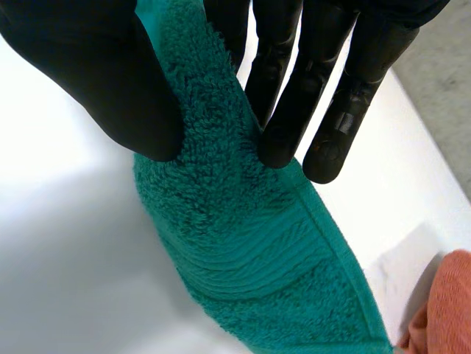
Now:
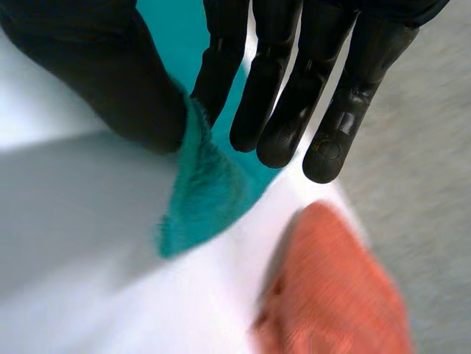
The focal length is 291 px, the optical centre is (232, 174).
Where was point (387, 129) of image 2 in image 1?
out of view
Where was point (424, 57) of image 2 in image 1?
out of view
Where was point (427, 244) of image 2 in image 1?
out of view
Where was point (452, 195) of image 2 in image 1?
out of view
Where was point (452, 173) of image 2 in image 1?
out of view
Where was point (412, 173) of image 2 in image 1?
out of view
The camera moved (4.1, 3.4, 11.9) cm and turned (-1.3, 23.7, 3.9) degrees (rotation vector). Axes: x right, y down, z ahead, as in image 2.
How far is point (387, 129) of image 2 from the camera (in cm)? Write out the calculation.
Same point in image 1: out of view, so can't triangulate
Depth: about 52.6 cm
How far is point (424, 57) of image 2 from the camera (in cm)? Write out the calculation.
Same point in image 1: out of view, so can't triangulate
Depth: about 47.3 cm
